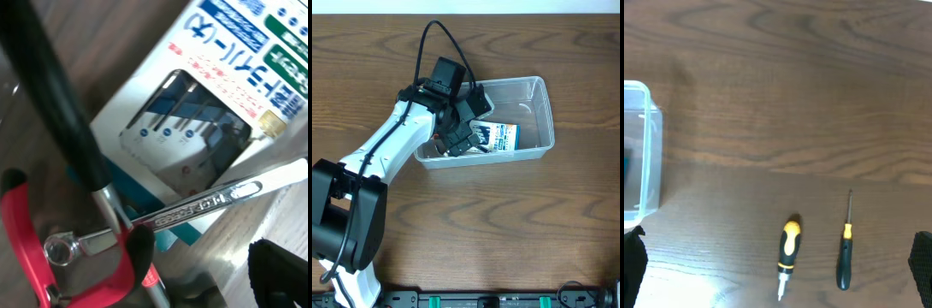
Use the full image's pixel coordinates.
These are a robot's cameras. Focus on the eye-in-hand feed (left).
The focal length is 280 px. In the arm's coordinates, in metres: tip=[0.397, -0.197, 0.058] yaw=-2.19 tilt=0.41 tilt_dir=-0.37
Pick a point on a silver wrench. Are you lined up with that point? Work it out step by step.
Silver wrench: at (241, 190)
Spot straight below the gripper: (119, 227)
Gap right in the picture: about 0.052 m
Gap up in the picture: about 0.018 m
Picture right, in the arm's axes = (cos(yaw), sin(yaw)) = (cos(-2.19), sin(-2.19)) = (-0.580, -0.814)
Picture up, in the arm's axes = (-sin(yaw), cos(yaw)) = (0.814, -0.580)
Move = gap right * picture right + gap up * picture up = 0.052 * (-0.580, -0.814) + 0.018 * (0.814, -0.580) = (-0.016, -0.053) m
Goal = tip + move = (0.397, -0.197) + (-0.016, -0.053) = (0.381, -0.250) m
Length of the move = sqrt((-0.016)^2 + (-0.053)^2) = 0.055 m
Lined up (within 0.02 m)? 0.055 >= 0.02, so no
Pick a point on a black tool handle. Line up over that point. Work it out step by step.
Black tool handle: at (54, 95)
Spot straight below the gripper: (119, 227)
Gap right in the picture: about -0.022 m
Gap up in the picture: about 0.055 m
Picture right, in the arm's axes = (cos(yaw), sin(yaw)) = (cos(-2.19), sin(-2.19)) = (-0.580, -0.814)
Picture up, in the arm's axes = (-sin(yaw), cos(yaw)) = (0.814, -0.580)
Move = gap right * picture right + gap up * picture up = -0.022 * (-0.580, -0.814) + 0.055 * (0.814, -0.580) = (0.058, -0.014) m
Goal = tip + move = (0.397, -0.197) + (0.058, -0.014) = (0.455, -0.211) m
Length of the move = sqrt(0.058^2 + (-0.014)^2) = 0.060 m
Lined up to begin with (within 0.02 m)? 0.060 >= 0.02, so no
